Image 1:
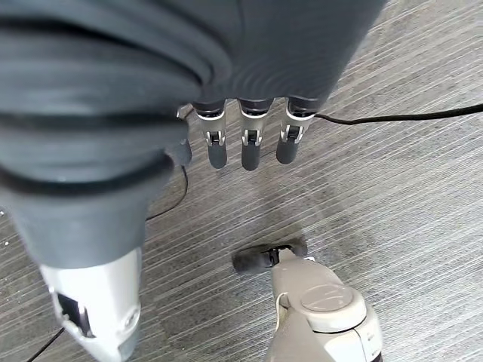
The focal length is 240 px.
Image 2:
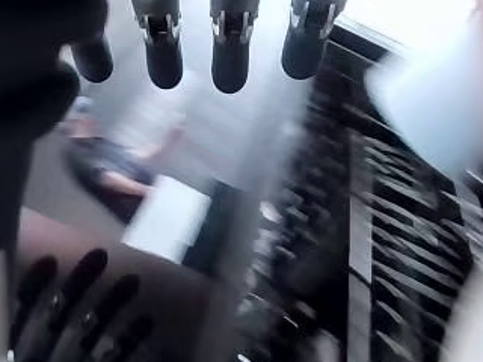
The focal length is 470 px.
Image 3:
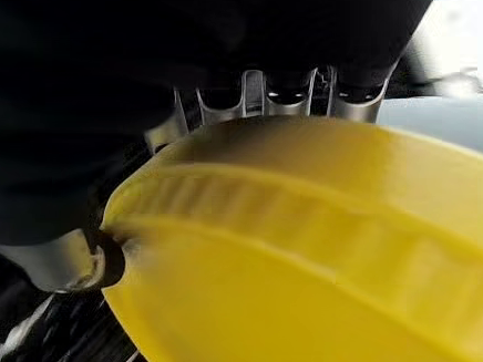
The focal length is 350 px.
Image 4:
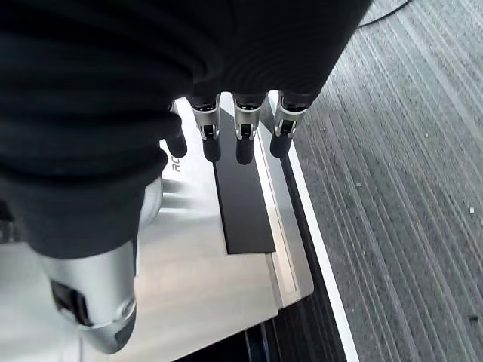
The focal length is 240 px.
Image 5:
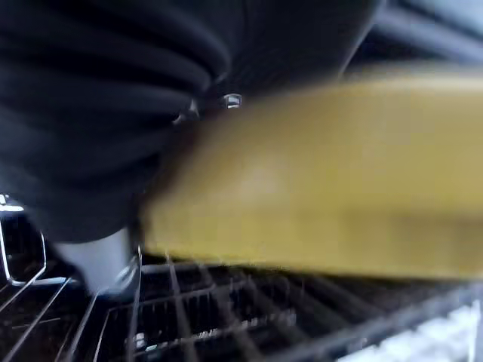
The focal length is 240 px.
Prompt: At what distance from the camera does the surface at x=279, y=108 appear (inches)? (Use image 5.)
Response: 3.2 inches

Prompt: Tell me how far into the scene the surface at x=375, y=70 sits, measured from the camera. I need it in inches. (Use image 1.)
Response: 23.0 inches

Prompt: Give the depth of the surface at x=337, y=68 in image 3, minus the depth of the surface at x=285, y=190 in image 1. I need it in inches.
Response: -19.9 inches

